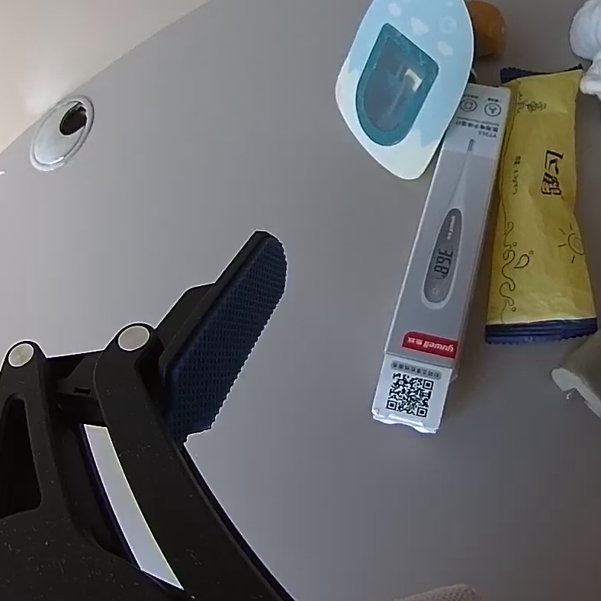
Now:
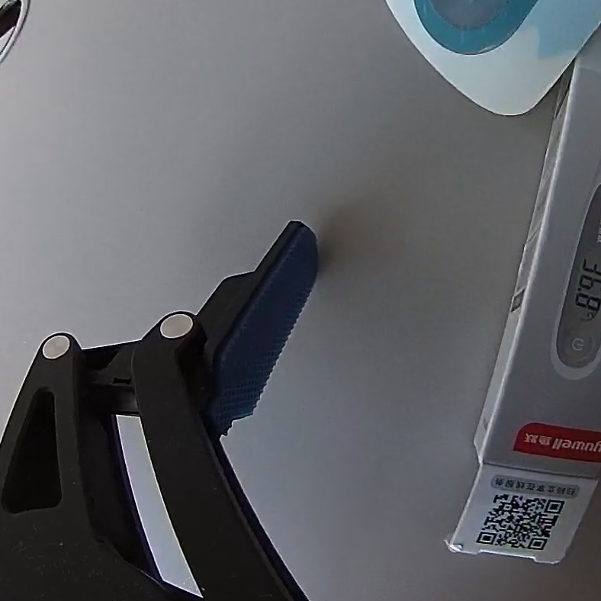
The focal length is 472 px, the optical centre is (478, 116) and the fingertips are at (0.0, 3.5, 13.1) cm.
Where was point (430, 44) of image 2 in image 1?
[367, 141]
